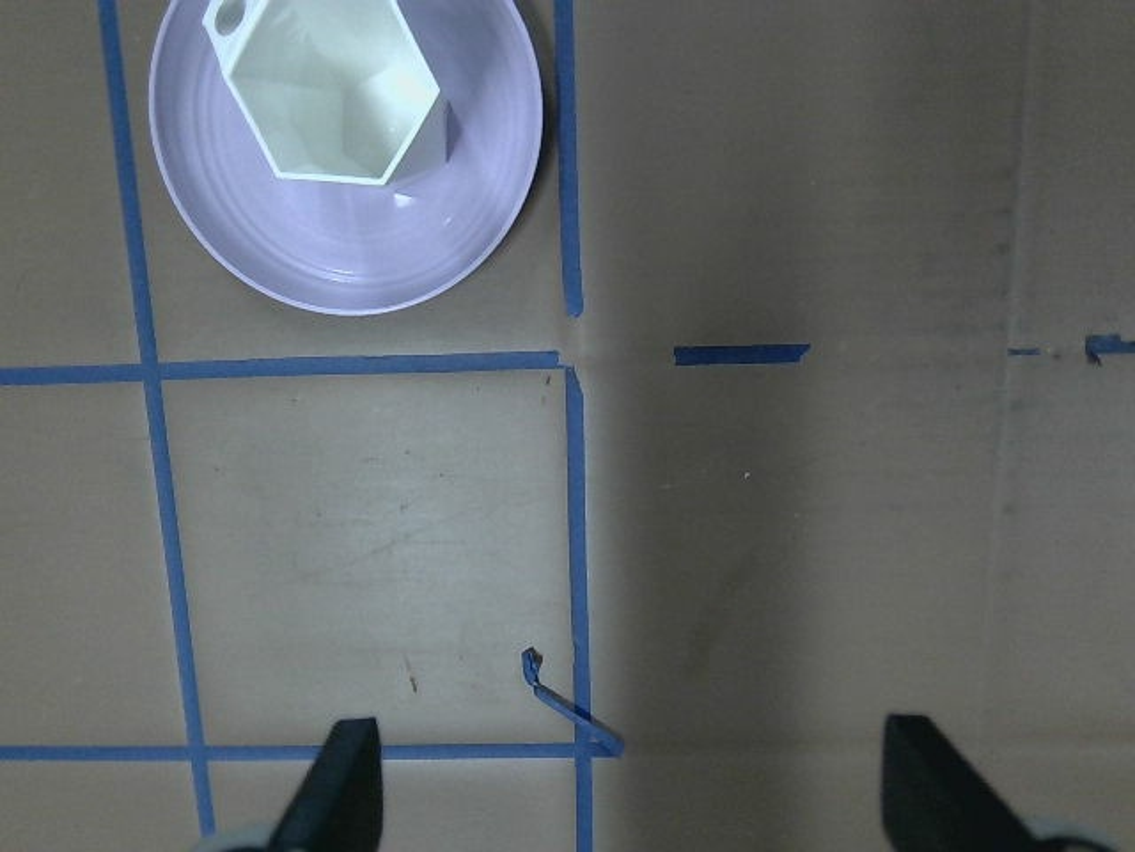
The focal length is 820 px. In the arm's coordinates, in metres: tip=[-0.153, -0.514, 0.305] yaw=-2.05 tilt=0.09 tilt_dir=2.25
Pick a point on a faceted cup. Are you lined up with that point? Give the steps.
Faceted cup: at (334, 98)
Spot straight below the gripper: (613, 428)
Offset right in the picture: about -0.145 m
Offset up in the picture: about 0.176 m
Picture right, in the arm's axes = (cos(yaw), sin(yaw)) = (cos(-2.05), sin(-2.05)) = (-0.461, -0.887)
Picture up, in the arm's axes = (-sin(yaw), cos(yaw)) = (0.887, -0.461)
Move = offset right * picture right + offset up * picture up = -0.145 * (-0.461, -0.887) + 0.176 * (0.887, -0.461) = (0.223, 0.047) m
Goal = tip + move = (-0.153, -0.514) + (0.223, 0.047) = (0.070, -0.467) m
Length of the move = sqrt(0.223^2 + 0.047^2) = 0.228 m
Lined up (within 0.02 m)? 0.228 >= 0.02, so no
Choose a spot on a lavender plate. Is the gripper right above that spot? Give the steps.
Lavender plate: at (357, 249)
Spot straight below the gripper: (613, 428)
Offset right in the picture: about -0.138 m
Offset up in the picture: about 0.100 m
Picture right, in the arm's axes = (cos(yaw), sin(yaw)) = (cos(-2.05), sin(-2.05)) = (-0.461, -0.887)
Picture up, in the arm's axes = (-sin(yaw), cos(yaw)) = (0.887, -0.461)
Move = offset right * picture right + offset up * picture up = -0.138 * (-0.461, -0.887) + 0.100 * (0.887, -0.461) = (0.152, 0.076) m
Goal = tip + move = (-0.153, -0.514) + (0.152, 0.076) = (-0.001, -0.438) m
Length of the move = sqrt(0.152^2 + 0.076^2) = 0.170 m
Lined up (within 0.02 m)? 0.170 >= 0.02, so no
